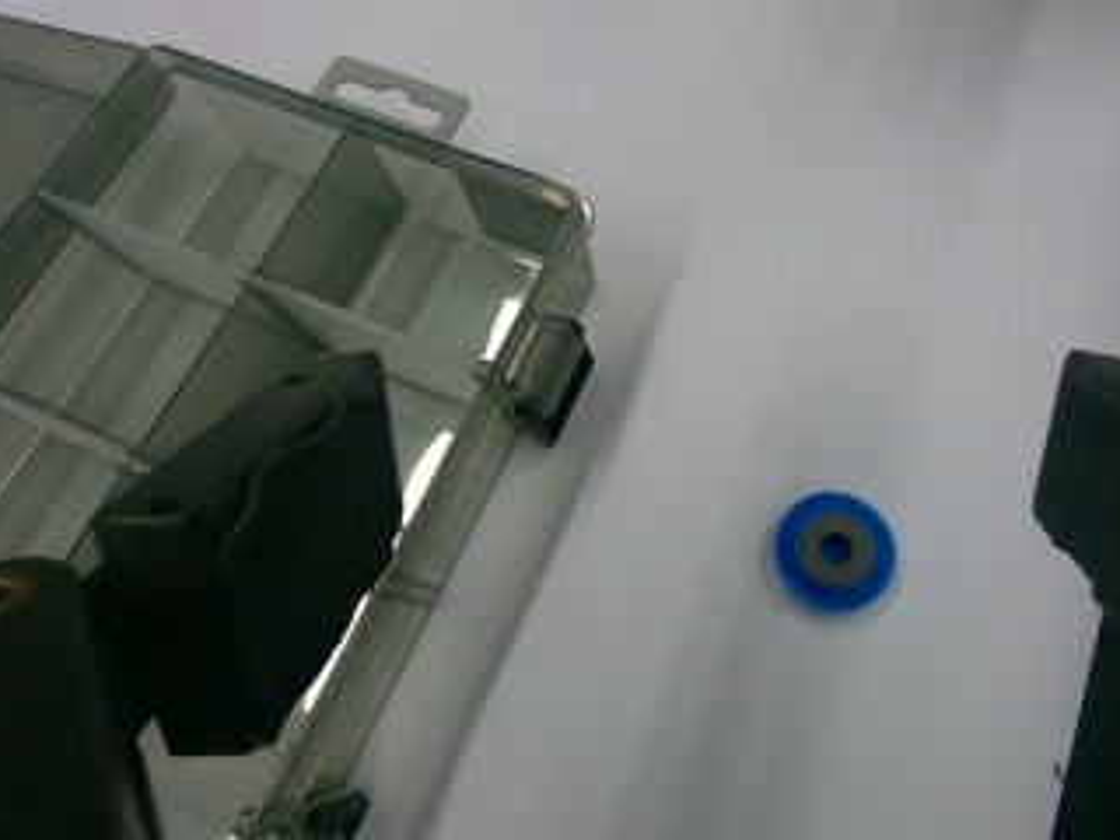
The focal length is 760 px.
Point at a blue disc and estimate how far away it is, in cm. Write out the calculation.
Position in the image: (834, 540)
Edge pixels: (791, 510), (878, 596)
Apparent size = sqrt((878 - 791)**2 + (596 - 510)**2) = 122 px
Real size ~ 2.9 cm
Depth = focal length * real size / apparent size = 760 * 2.9 / 122 = 18.1 cm
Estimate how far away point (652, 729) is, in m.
0.18
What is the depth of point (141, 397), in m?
0.21
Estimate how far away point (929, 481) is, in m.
0.20
